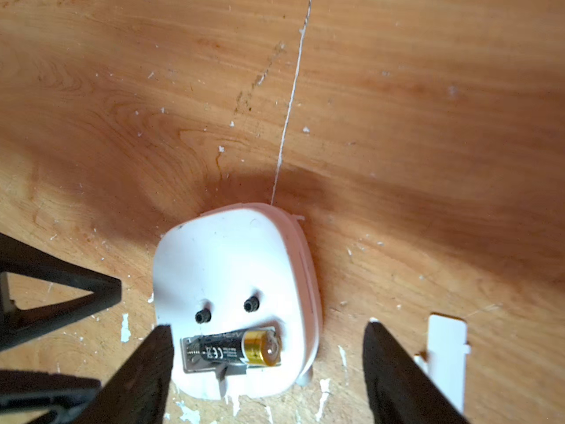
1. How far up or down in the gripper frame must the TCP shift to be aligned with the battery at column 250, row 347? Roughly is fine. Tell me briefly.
Roughly 2 in down.
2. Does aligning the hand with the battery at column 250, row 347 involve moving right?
no
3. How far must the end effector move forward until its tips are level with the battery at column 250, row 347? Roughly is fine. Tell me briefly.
Approximately 1 in.
